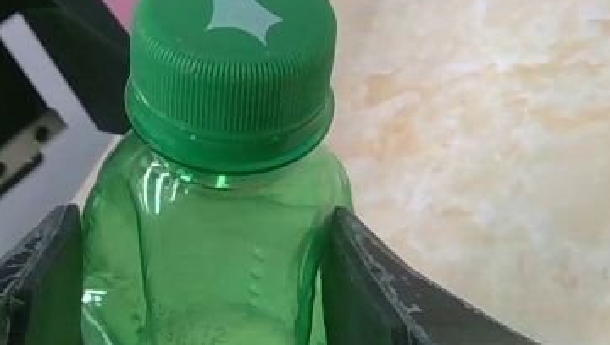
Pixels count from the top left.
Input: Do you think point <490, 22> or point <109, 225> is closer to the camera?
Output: Point <109, 225>
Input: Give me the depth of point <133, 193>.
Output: 0.121 metres
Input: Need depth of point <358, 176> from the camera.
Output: 0.459 metres
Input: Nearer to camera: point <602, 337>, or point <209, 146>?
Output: Point <209, 146>
